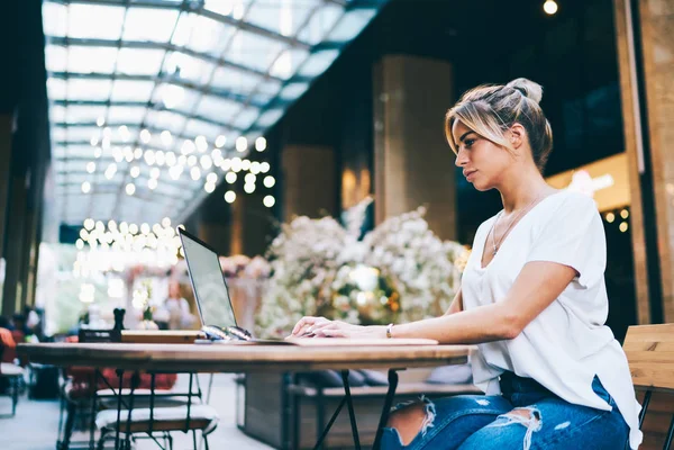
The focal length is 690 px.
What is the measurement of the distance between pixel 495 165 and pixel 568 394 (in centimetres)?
52

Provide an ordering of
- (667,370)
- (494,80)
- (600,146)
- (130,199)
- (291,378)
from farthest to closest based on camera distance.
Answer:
1. (130,199)
2. (494,80)
3. (600,146)
4. (291,378)
5. (667,370)

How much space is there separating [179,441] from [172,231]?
500 inches

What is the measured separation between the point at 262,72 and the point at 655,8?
7779mm

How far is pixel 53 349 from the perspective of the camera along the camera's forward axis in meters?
1.21

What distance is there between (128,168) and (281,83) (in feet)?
26.4

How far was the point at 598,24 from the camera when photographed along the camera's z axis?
7730 mm

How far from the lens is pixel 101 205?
2391cm

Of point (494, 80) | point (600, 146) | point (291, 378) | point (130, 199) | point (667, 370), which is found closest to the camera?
point (667, 370)

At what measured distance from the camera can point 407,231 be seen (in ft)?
25.0

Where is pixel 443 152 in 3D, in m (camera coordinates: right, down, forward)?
(1.62, -1.10, 10.51)

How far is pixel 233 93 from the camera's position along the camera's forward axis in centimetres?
1311

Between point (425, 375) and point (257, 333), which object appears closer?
point (425, 375)

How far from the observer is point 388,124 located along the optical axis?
33.8 feet

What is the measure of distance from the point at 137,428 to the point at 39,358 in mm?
1541

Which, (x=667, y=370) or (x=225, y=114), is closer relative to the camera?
(x=667, y=370)

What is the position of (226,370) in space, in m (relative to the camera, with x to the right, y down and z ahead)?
(-0.18, 0.24, 1.12)

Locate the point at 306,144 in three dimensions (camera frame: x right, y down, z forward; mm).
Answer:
(-675, -1756, 15086)

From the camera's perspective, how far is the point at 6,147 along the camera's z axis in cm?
1164

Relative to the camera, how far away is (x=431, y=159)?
10.4m

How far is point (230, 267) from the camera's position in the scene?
661 inches

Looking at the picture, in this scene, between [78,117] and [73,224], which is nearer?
[78,117]

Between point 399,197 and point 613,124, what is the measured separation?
355 cm
